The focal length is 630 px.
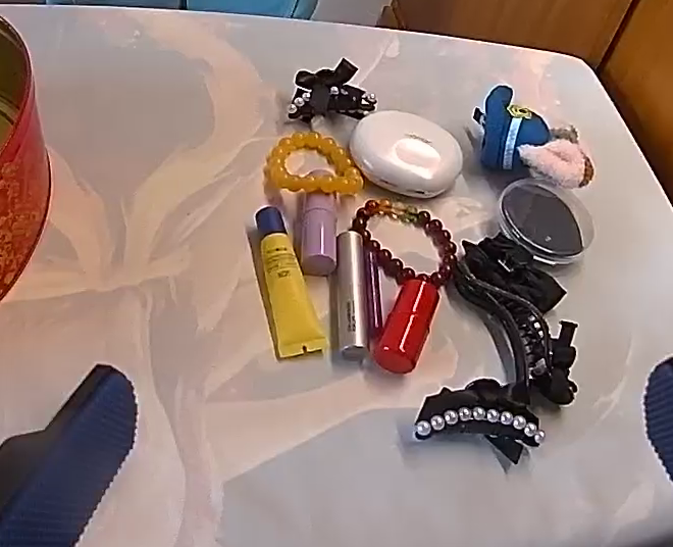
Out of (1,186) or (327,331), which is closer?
(1,186)

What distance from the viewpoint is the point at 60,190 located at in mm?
394

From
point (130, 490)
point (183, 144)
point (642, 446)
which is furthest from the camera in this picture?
point (183, 144)

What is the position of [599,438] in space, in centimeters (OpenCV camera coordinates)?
(15.8, 10.5, 35.1)

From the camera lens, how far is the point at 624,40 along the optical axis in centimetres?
60.1

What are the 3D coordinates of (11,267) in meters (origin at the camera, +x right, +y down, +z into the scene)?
(-0.195, 0.002, 0.338)

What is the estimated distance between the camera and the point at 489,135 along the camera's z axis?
1.473 feet

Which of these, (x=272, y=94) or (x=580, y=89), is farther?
(x=580, y=89)

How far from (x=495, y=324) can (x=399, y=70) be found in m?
0.265

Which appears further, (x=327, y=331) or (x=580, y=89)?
(x=580, y=89)

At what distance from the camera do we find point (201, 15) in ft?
1.764

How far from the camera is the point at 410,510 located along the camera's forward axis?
0.311 metres

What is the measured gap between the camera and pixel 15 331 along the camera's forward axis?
0.328 metres

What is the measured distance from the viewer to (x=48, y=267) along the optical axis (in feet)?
1.173

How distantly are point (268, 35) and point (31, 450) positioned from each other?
512 mm

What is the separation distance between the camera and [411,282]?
0.376 metres

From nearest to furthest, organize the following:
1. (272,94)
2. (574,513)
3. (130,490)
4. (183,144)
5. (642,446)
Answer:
(130,490), (574,513), (642,446), (183,144), (272,94)

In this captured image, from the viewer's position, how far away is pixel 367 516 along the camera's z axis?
30.6 centimetres

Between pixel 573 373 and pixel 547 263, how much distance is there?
8.9cm

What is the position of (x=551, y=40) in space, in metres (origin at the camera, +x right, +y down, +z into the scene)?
(0.266, -0.287, 0.705)

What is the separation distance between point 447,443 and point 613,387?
12.5 cm

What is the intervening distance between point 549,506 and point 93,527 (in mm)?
241

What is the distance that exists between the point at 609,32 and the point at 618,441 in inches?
18.45
